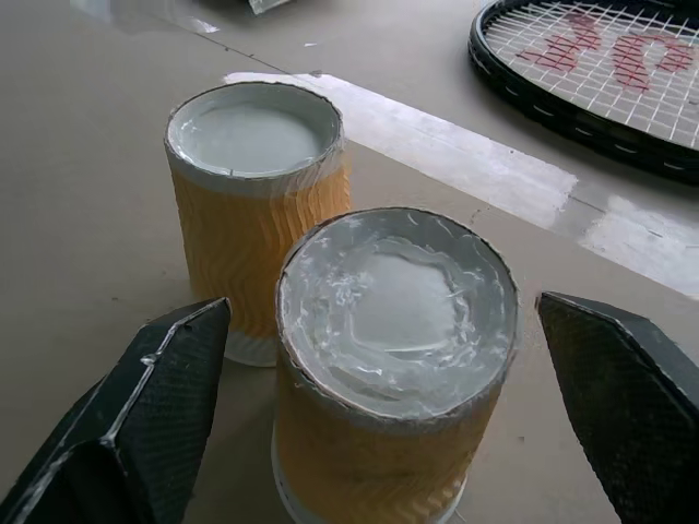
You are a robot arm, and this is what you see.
The distance between the lens and the surface at (609,415) is 73 millimetres.
The distance between the lens and the surface at (363,369) is 81 millimetres.
The distance between the lens and the surface at (324,138) is 130 millimetres.
The distance between the lens and the surface at (462,182) is 238 millimetres.
The distance between the lens and the surface at (359,348) is 84 millimetres.
The distance between the lens and the surface at (177,120) is 123 millimetres.
